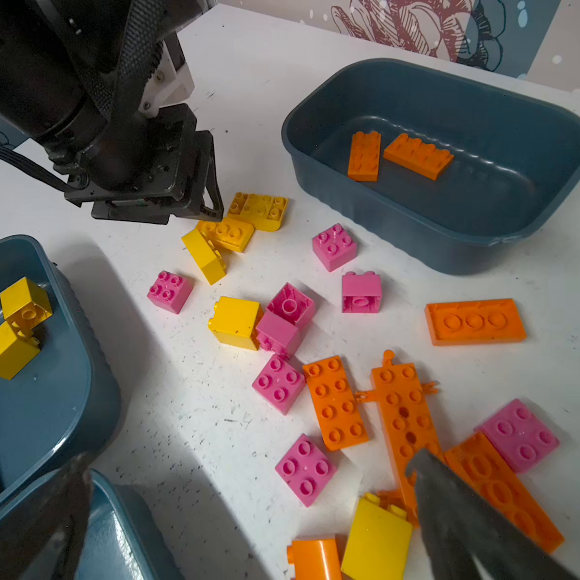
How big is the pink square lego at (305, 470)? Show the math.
True span: about 3.2 cm
Endpoints: (289, 487), (323, 453)
Span in the image = sqrt((323 - 289)^2 + (487 - 453)^2) = 48 px
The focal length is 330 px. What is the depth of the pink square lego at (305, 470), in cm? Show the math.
Distance from the camera = focal length * true span / span in the image = 330 * 3.2 / 48 = 22.0 cm
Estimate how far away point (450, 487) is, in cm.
7.8
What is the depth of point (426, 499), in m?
0.087
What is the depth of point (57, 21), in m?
0.140
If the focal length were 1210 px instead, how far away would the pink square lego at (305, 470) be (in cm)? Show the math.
Distance from the camera = focal length * true span / span in the image = 1210 * 3.2 / 48 = 80.7 cm
